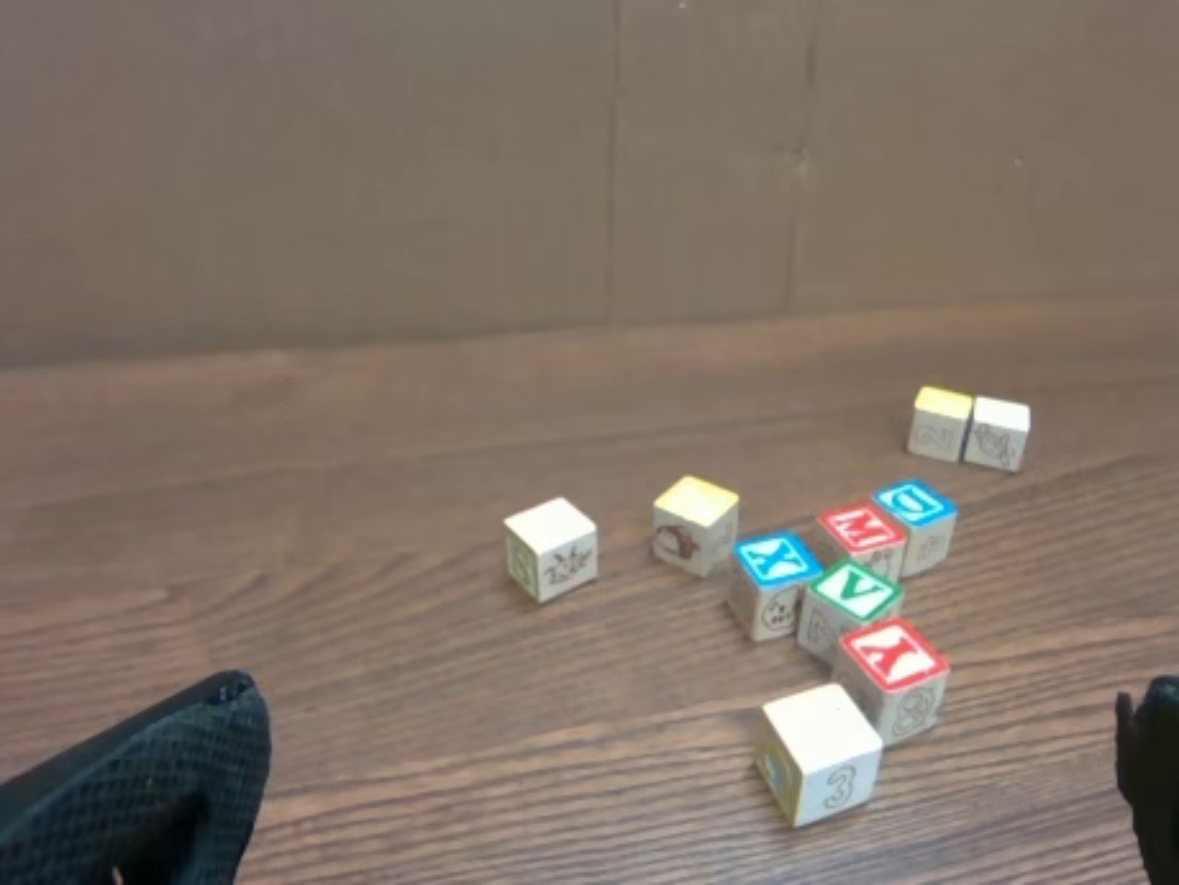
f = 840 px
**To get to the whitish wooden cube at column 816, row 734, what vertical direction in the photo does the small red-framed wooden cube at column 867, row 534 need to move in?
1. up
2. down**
2

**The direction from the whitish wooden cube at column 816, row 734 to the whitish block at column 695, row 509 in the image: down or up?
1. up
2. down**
1

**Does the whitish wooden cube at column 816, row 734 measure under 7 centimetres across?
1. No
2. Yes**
2

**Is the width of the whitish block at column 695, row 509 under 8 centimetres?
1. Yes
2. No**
1

